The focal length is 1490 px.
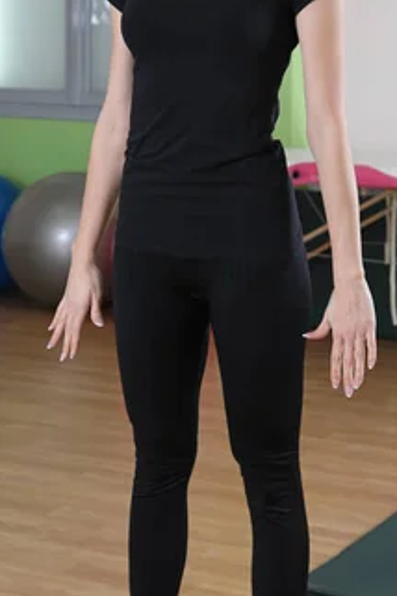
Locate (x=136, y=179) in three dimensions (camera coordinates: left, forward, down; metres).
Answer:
(0.09, 2.15, -0.17)

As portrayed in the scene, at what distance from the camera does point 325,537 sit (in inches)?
133

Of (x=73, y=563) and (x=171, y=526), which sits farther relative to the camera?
(x=73, y=563)

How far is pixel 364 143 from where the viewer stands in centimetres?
627

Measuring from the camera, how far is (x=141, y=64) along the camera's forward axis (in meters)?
2.12

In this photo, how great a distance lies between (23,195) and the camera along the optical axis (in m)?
6.25

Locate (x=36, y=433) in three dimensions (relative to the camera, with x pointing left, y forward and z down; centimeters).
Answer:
(47, 435, 39)

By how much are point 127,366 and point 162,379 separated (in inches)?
2.3

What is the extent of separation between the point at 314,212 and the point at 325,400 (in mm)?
1139

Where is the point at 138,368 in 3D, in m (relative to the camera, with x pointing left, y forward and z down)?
(0.09, 2.19, 0.10)

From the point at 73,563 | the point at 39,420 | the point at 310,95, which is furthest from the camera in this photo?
the point at 39,420

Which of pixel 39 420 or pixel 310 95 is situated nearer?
pixel 310 95

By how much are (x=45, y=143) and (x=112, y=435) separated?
2.89 m

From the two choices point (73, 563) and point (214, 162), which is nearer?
point (214, 162)

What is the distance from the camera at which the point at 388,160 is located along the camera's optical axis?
542cm

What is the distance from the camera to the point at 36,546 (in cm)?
335

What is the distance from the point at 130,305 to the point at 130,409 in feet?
0.56

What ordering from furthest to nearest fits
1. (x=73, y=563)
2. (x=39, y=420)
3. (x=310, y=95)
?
(x=39, y=420) > (x=73, y=563) > (x=310, y=95)

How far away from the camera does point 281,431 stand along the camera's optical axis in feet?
7.12

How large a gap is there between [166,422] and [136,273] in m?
0.23

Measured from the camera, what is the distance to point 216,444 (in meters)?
4.21

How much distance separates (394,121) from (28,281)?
165cm

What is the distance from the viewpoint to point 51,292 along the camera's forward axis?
6.10 m
